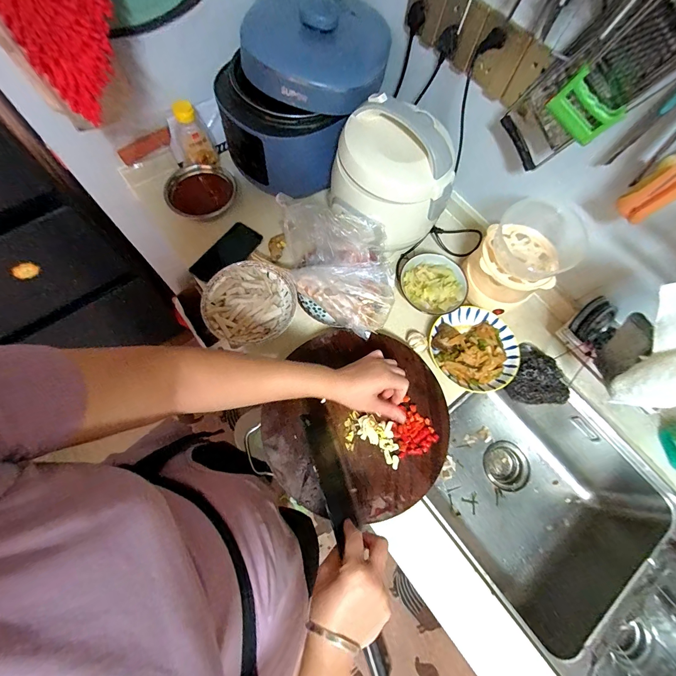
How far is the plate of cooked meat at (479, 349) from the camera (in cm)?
63.6
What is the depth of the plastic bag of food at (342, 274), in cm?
61.7
